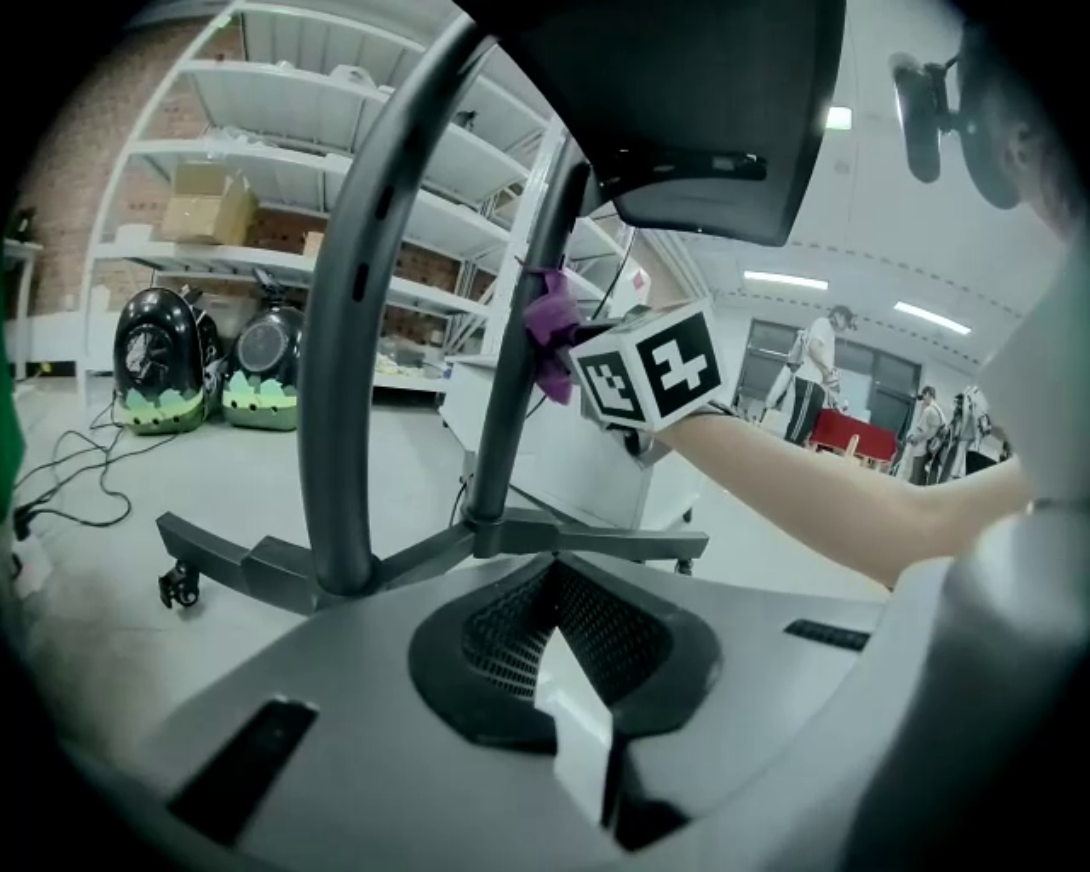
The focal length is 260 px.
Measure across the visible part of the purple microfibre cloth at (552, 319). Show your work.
Real size ≈ 15.3 cm
Opposite edges: (551, 269), (555, 401)
Apparent size = √((555 − 551)² + (401 − 269)²) = 132 px
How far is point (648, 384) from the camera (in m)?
0.141
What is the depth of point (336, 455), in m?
0.134
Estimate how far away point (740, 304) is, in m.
4.185
